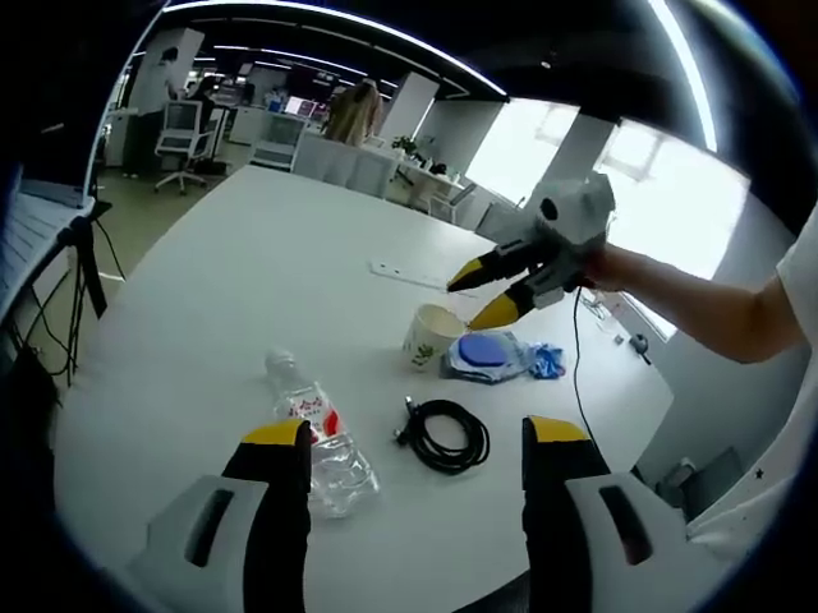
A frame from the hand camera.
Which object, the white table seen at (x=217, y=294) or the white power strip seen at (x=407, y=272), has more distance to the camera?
The white power strip
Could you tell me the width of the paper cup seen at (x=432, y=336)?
Around 5.9 centimetres
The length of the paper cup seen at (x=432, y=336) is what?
Around 9.2 centimetres
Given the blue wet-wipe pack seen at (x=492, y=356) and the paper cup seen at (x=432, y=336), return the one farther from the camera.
The blue wet-wipe pack
